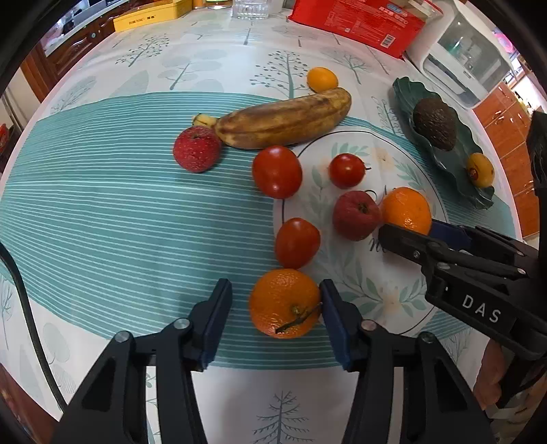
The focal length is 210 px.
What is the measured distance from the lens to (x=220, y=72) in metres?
0.180

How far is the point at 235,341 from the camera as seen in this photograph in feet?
0.386

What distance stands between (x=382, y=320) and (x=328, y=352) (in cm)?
5.1

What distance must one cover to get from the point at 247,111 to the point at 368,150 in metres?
0.122

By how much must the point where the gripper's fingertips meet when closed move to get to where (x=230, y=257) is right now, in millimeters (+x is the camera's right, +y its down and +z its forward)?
(-27, -18, 1)

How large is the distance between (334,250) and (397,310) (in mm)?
77

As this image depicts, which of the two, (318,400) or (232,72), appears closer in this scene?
(318,400)

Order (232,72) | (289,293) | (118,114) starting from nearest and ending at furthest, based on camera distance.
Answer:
(289,293) < (118,114) < (232,72)

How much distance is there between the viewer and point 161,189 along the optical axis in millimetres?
135

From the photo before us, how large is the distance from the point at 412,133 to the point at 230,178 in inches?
8.58

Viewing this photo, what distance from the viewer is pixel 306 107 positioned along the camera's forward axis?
137 millimetres

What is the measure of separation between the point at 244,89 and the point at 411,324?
10.69 inches

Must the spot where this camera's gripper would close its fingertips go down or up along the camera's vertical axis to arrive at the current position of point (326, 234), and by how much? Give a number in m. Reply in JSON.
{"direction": "up", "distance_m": 0.033}

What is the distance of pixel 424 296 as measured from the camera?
14.8 cm

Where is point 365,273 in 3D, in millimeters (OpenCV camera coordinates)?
(70, 31, 144)

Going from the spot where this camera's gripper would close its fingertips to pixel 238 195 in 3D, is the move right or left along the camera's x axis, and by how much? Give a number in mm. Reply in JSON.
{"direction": "left", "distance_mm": 23}

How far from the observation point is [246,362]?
115mm

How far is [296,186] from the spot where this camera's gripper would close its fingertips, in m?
0.066

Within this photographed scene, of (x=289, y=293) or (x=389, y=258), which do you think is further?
(x=389, y=258)

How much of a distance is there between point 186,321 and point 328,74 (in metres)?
0.243

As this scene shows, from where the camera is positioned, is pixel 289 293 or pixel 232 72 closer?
pixel 289 293

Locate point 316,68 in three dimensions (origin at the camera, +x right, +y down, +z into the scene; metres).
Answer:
(0.047, -0.175, 0.171)

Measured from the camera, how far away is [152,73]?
0.555 feet

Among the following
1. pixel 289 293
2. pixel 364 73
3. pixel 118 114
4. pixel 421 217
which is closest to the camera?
pixel 289 293

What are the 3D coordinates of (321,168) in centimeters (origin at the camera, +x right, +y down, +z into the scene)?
(4.0, -5.1, 16.2)

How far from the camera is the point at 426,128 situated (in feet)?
0.585

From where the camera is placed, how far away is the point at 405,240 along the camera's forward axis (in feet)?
0.378
